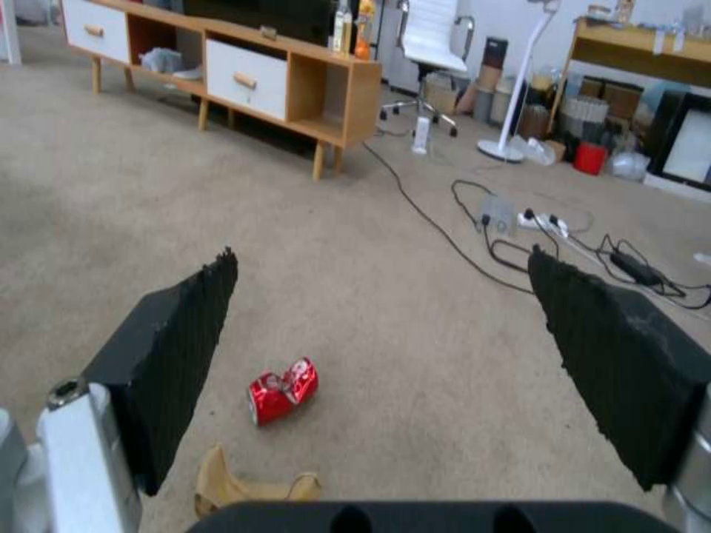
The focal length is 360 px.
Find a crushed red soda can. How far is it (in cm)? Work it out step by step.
Position in the image: (275, 397)
Edges: (249, 406), (317, 375)
Apparent size = sqrt((317 - 249)^2 + (406 - 375)^2) = 75 px
True size: about 12.5 cm
Depth = focal length * true size / apparent size = 360 * 12.5 / 75 = 60.0 cm
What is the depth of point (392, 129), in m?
2.536
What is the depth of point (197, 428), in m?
0.600
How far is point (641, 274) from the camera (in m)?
1.338
